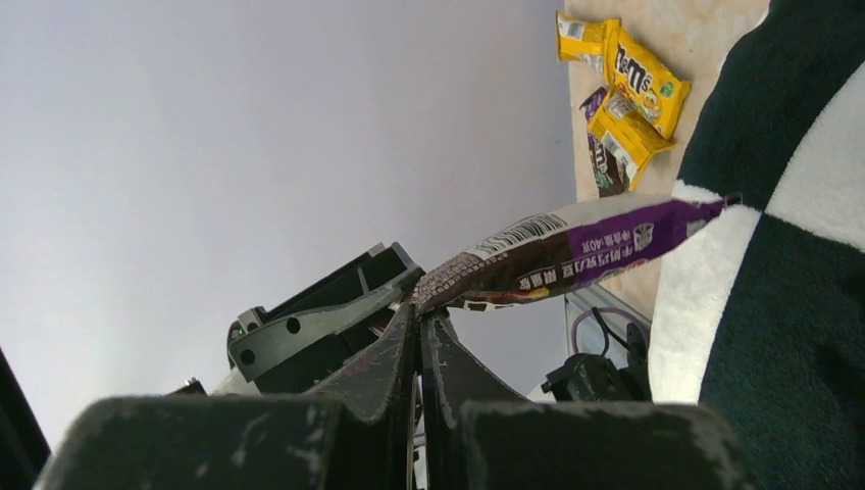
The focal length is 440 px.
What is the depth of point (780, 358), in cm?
16.2
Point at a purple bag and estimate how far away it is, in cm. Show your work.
Position in the image: (568, 247)
Edge pixels: (565, 209), (586, 285)
Size in the image = √((586 - 565)² + (285 - 209)²) = 79 px
True size ≈ 2.7 cm
Distance = focal length × true size / size in the image = 440 × 2.7 / 79 = 15.0 cm
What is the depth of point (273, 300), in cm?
72.5
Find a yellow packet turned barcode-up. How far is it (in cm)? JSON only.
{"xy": [620, 128], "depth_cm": 48.9}
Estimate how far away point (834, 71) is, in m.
0.167
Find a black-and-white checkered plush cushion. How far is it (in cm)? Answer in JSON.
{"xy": [758, 349], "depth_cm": 17.2}
